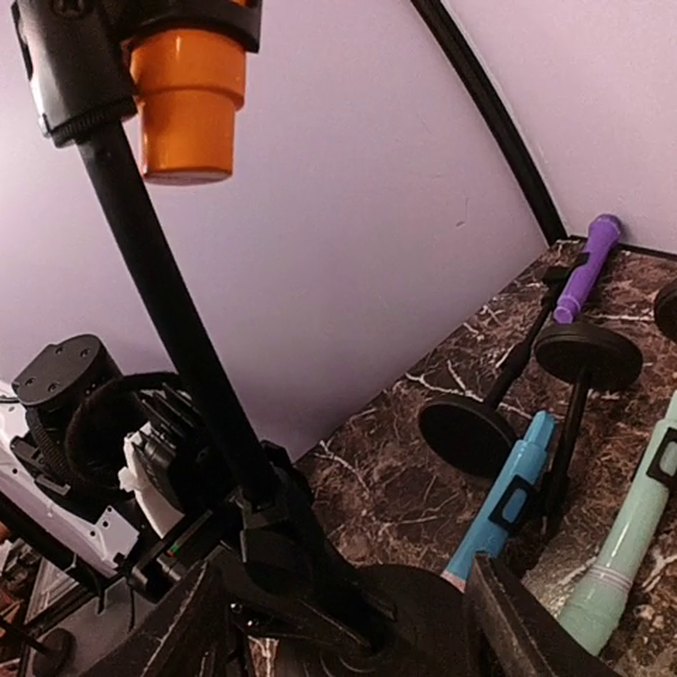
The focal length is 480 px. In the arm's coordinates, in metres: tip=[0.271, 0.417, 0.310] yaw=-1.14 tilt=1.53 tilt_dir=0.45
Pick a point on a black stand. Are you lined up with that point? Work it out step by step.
Black stand: at (586, 356)
Spot straight below the gripper: below the image
Offset right in the image ≈ 0.126 m
Offset up in the image ≈ 0.296 m
Image right, in the arm's axes = (cos(yaw), sin(yaw)) = (cos(-1.14), sin(-1.14)) = (0.418, -0.909)
Image up, in the arm's axes = (-sin(yaw), cos(yaw)) = (0.909, 0.418)
Move = offset right × image right + offset up × image up = 0.126 × (0.418, -0.909) + 0.296 × (0.909, 0.418) = (0.322, 0.009) m
New position = tip + move = (0.271, 0.417) + (0.322, 0.009) = (0.593, 0.426) m
Distance to move = √(0.322² + 0.009²) = 0.322 m
Lined up (within 0.02 m)? 0.322 ≥ 0.02, so no
